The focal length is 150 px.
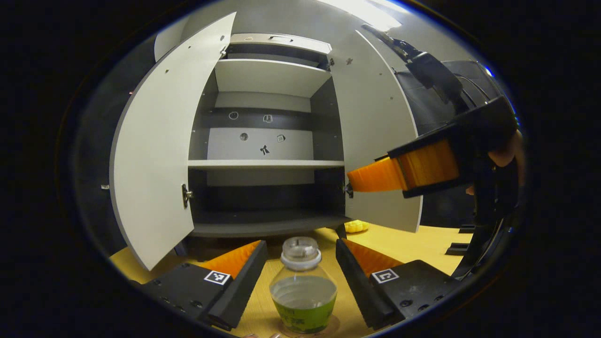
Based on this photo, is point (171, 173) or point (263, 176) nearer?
point (171, 173)

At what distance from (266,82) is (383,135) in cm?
58.8

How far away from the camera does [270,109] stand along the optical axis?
26.63 inches

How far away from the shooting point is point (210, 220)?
0.419 m

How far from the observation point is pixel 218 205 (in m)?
0.575

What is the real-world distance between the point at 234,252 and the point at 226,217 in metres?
0.442

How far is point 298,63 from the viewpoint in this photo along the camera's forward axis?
611 millimetres

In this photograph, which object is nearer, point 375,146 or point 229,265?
point 229,265

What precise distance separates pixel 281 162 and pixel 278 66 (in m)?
0.466

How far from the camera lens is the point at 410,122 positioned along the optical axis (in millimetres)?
246

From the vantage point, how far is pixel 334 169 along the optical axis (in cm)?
54.5

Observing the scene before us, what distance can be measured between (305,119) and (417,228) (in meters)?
0.717

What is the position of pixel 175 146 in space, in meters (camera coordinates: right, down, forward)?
(-0.268, -0.061, 0.236)

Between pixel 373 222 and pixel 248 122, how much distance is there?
0.676 meters

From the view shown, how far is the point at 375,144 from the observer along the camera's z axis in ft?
1.156

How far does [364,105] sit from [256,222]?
20.93 inches

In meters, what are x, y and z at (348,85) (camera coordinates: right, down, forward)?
(0.165, -0.334, 0.415)

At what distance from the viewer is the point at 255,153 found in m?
0.654

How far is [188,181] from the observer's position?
33.2cm

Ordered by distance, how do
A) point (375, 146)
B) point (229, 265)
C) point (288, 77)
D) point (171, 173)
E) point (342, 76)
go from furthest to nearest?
1. point (288, 77)
2. point (342, 76)
3. point (375, 146)
4. point (171, 173)
5. point (229, 265)

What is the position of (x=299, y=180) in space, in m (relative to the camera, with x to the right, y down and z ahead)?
(-0.002, 0.048, 0.680)

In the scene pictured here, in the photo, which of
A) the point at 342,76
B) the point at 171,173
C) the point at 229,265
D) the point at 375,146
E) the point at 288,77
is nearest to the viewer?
the point at 229,265

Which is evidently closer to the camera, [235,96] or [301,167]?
[301,167]
